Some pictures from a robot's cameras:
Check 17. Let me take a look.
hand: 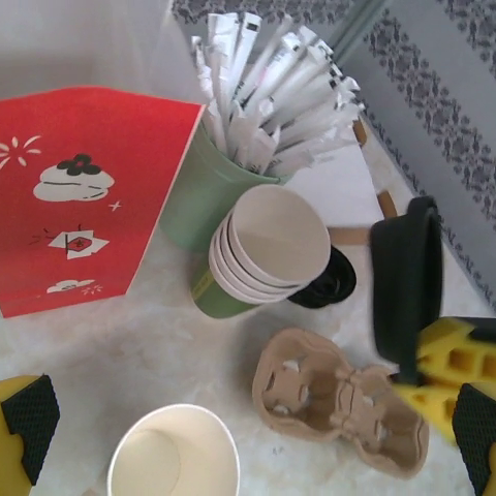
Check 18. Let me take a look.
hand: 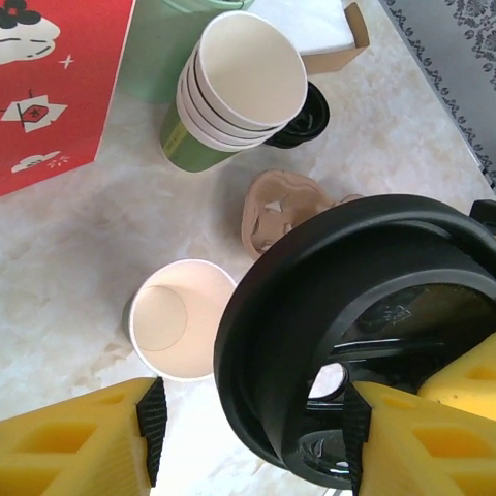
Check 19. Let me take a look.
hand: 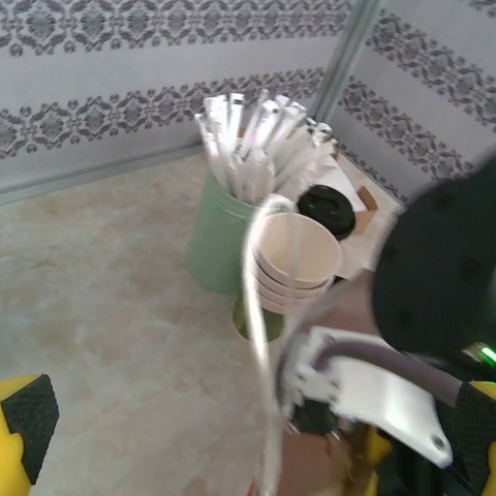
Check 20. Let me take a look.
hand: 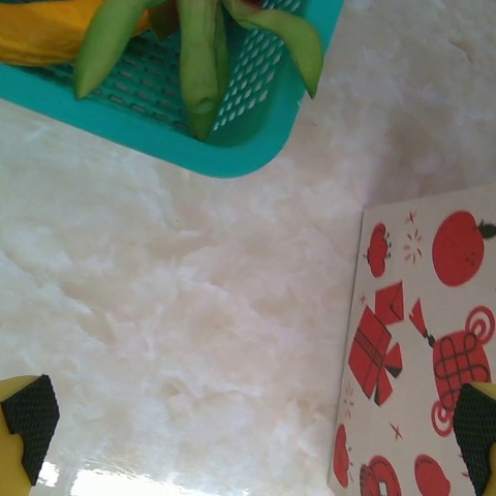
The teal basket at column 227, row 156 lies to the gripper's left.
